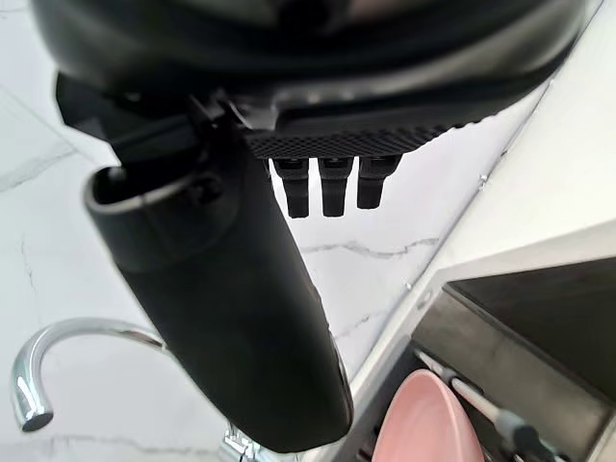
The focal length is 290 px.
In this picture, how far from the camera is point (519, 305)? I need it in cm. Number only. 22.3
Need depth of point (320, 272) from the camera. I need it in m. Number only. 0.489
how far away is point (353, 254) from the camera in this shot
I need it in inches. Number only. 19.2
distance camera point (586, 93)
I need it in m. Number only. 0.319
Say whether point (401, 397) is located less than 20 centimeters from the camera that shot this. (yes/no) No.
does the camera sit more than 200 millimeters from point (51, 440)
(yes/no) Yes.
